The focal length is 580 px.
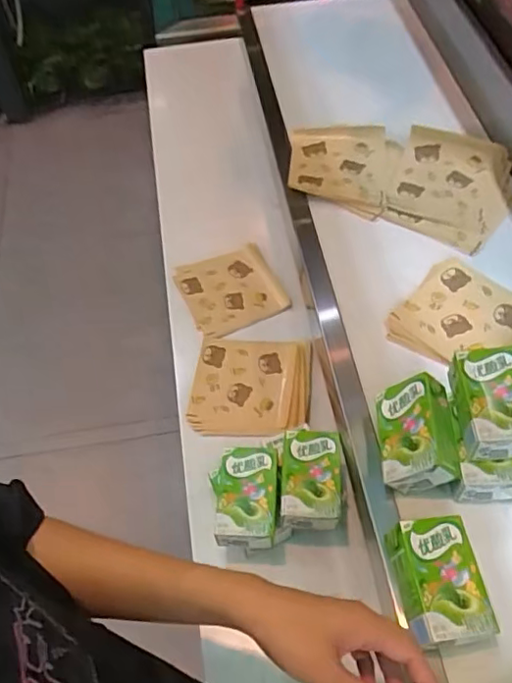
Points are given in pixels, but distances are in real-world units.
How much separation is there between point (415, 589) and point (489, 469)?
15.1 centimetres

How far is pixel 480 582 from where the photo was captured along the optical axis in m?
0.48

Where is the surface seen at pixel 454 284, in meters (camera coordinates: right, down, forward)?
(0.255, -0.069, 0.750)

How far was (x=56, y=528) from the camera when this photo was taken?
1.425 ft

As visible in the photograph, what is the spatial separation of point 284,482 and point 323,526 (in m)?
0.07

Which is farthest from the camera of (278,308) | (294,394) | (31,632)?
(278,308)

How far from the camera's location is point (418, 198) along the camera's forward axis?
2.818ft

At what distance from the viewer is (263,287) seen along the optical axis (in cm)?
92.5

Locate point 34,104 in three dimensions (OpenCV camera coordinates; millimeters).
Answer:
(-915, -960, 2586)

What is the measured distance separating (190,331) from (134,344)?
1243 millimetres

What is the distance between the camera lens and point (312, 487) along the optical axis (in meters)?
0.62

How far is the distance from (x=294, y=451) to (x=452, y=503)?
0.18 m

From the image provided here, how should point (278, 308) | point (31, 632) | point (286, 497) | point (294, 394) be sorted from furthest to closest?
point (278, 308) → point (294, 394) → point (286, 497) → point (31, 632)

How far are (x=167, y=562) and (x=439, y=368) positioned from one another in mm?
407

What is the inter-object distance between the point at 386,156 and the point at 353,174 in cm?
6.9

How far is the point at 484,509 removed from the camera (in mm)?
564

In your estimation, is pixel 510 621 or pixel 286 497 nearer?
pixel 510 621

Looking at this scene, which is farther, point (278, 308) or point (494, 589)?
point (278, 308)

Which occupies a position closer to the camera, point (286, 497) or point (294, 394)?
point (286, 497)

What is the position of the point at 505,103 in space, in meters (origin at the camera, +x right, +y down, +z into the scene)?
(0.346, -0.321, 0.843)

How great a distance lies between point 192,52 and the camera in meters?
1.44

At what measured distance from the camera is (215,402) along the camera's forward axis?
79.2cm

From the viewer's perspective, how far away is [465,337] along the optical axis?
2.301 ft
